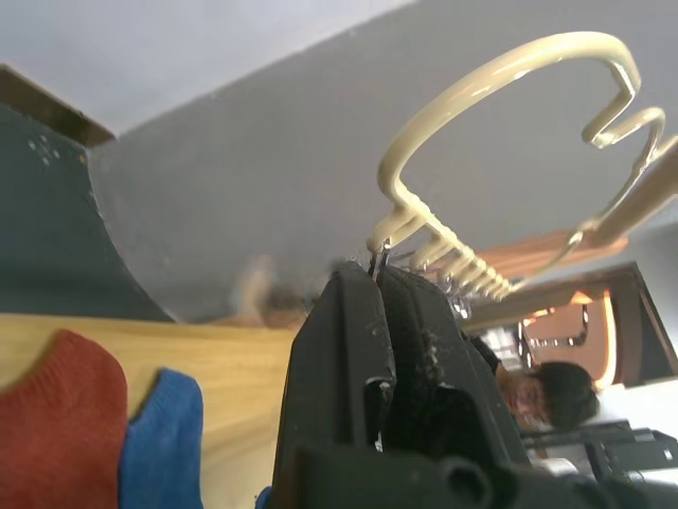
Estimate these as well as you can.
Prompt: Given pixel (209,452) and pixel (412,417), return the one farther from the camera.
Response: pixel (209,452)

Prompt: What's the z-distance of pixel (13,80) from the camera? In centimetres, please.
Response: approximately 85.5 cm

Prompt: Give the depth of pixel (170,448) relative to the camera. In centimetres, please.
Response: approximately 32.5 cm

Prompt: Which is closer: pixel (432,435), pixel (226,452)?
Response: pixel (432,435)

Prompt: How far back from the lens is pixel (67,106)? In centimetres, please.
Response: approximately 95.7 cm

